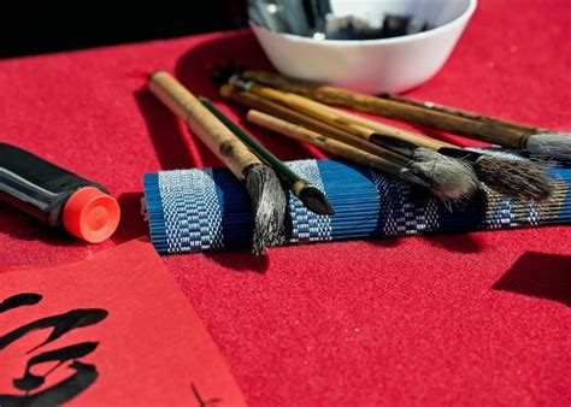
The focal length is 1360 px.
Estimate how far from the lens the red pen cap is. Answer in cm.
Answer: 81.9 cm
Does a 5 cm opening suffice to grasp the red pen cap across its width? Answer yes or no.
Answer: yes
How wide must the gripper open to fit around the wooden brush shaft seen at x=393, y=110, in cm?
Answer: 1.0 cm
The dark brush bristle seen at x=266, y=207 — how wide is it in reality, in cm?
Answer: 1.9 cm
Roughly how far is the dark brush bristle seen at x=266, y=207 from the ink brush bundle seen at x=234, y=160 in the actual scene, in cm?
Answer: 6.7 cm
